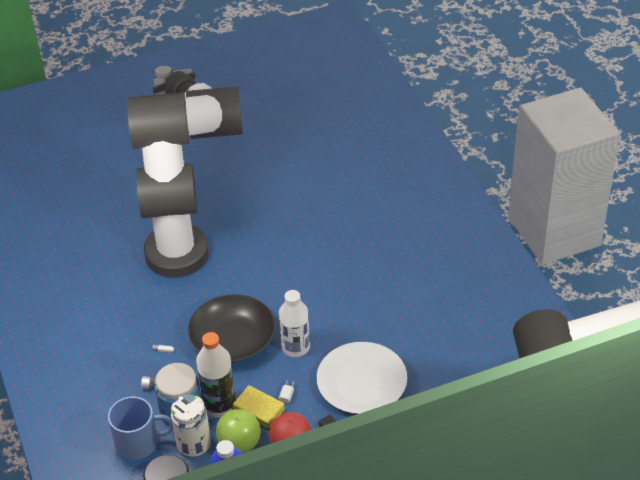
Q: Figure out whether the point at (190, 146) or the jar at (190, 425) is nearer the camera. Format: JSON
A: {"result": "jar at (190, 425)"}
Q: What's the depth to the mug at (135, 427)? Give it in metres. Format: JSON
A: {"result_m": 2.61}
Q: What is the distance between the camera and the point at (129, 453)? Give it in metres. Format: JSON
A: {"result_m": 2.54}
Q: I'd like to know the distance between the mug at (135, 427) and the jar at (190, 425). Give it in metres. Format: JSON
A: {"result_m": 0.17}
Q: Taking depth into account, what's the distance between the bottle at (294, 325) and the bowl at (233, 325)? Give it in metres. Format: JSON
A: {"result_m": 0.18}
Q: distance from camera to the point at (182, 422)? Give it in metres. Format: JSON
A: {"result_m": 2.48}
